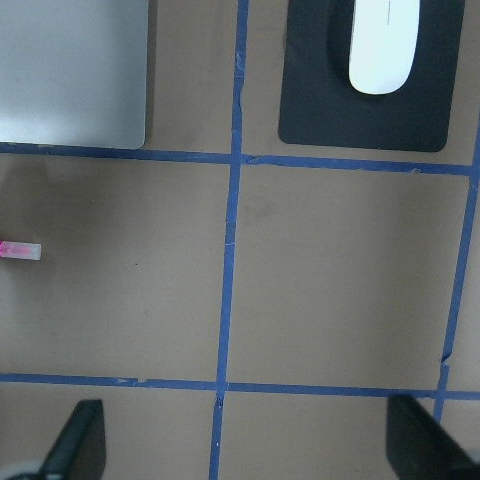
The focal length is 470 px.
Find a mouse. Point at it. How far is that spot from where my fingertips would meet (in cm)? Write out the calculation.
Where the fingertips would meet: at (242, 407), depth ≈ 16.0 cm
Mouse: at (384, 24), depth ≈ 41.3 cm
Ahead = object depth − fingertip depth = 41.3 − 16.0 = 25.3 cm
Right of the fingertips ≈ 14.5 cm
Down from the fingertips ≈ -24.9 cm
Distance = √(ahead² + right² + down²) = √(25.3² + 14.5² + (-24.9)²) = 38.3 cm
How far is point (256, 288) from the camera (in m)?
0.479
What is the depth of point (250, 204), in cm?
46.3
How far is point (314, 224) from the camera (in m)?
0.467
